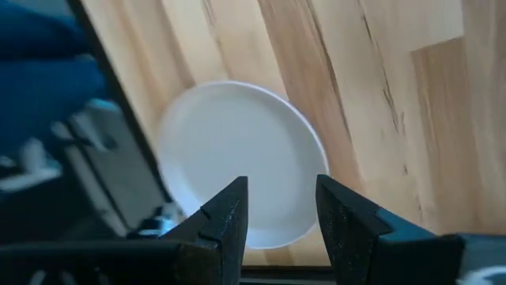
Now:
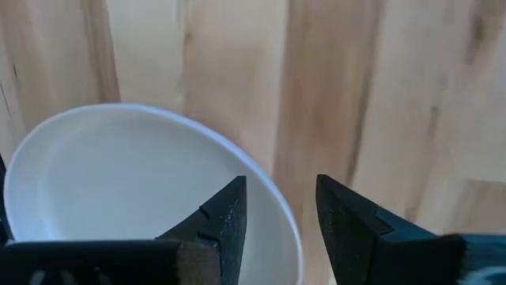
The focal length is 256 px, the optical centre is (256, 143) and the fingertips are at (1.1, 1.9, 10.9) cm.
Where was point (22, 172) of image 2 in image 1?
[169, 146]
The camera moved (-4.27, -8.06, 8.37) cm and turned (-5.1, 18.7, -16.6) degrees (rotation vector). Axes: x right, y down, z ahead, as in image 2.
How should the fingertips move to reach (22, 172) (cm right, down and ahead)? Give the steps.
Same point in image 1: (169, 146)
Lens distortion: small
Corrected for the turn = (169, 146) rotated by (5.1, -18.7, 16.6) degrees = (67, 78)
Shift in y = 78 - 172 = -94 px
Pixels from centre = 78 - 143 = -65 px
Depth = (focal length · move down - pixels from centre · move ahead) / shift = (256 · (-8.06) - (-65) · 8.37) / (-94) = (-2063.36 - (-544.05)) / (-94) = -1519.31 / (-94) = 16.2 cm
Right of the camera ≈ -15.0 cm
Down from the camera ≈ 1.8 cm
From the fingertips = (right, down, depth) - fingertips = (-15.0, 1.8, 16.2) - (1.1, 1.9, 10.9) = (-16.1, -0.1, 5.3) cm
Would the fingertips close on that exact spot? no
